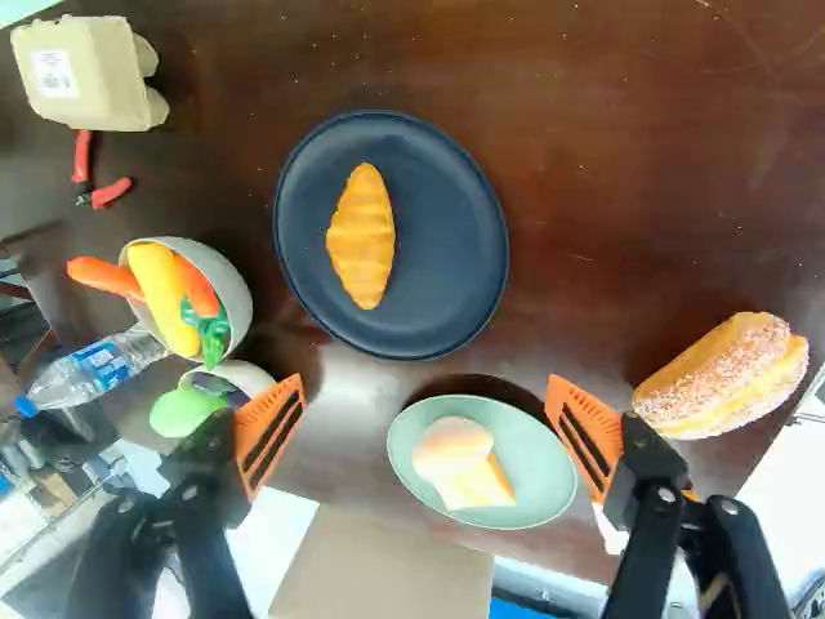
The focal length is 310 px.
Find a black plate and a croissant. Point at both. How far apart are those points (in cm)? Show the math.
Black plate: pixel (451, 258), depth ≈ 30.7 cm
Croissant: pixel (362, 235), depth ≈ 28.2 cm
Gap across the image ≈ 8.5 cm
Depth gap = 30.7 - 28.2 = 2.5 cm
Straight-line distance = sqrt(gap across the image^2 + depth gap^2) = sqrt(8.5^2 + 2.5^2) = 8.9 cm
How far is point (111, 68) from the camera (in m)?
0.269
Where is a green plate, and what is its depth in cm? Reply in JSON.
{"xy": [548, 468], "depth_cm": 38.9}
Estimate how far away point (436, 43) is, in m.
0.237
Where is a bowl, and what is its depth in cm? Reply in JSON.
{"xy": [235, 285], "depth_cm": 36.5}
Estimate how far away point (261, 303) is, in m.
0.415
